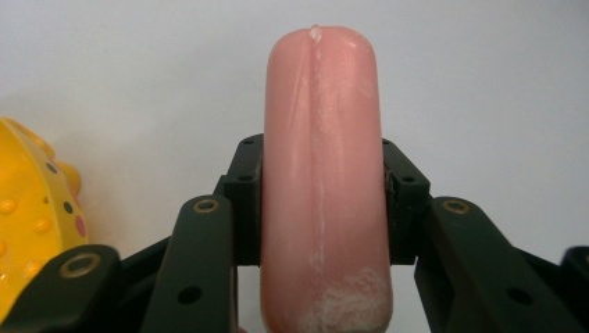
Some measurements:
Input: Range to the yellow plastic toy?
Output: 152 mm.
